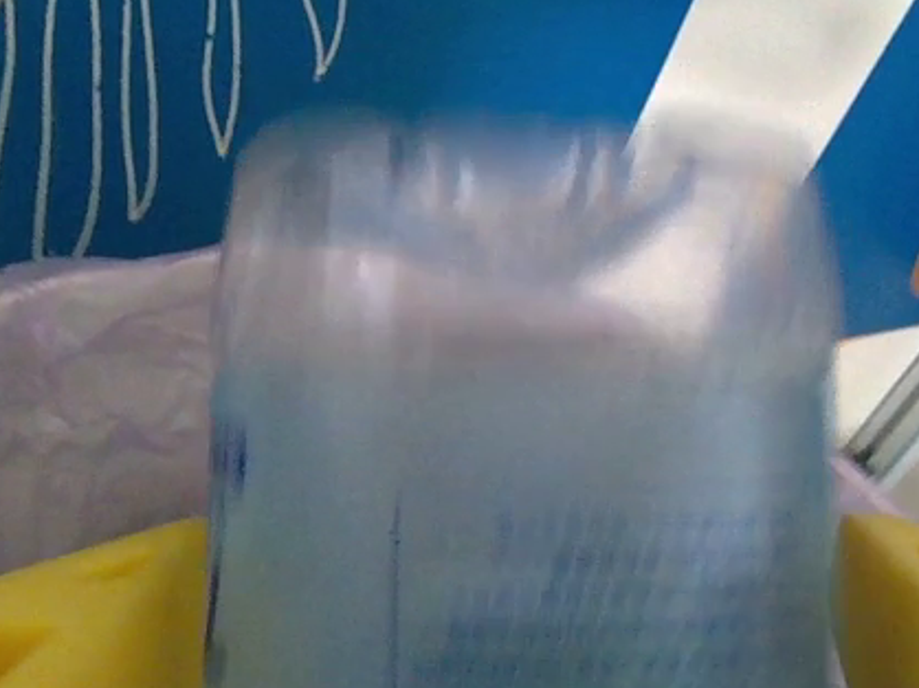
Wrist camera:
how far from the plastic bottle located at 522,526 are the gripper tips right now around 0.016 m
